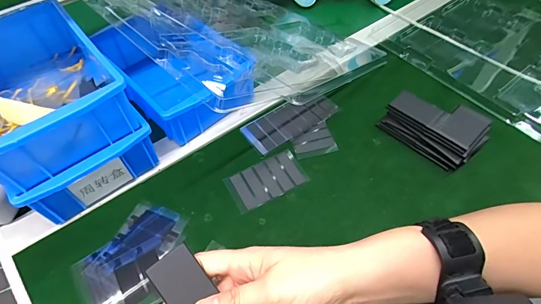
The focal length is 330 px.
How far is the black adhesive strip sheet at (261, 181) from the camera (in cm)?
37.0
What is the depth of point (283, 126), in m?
0.42
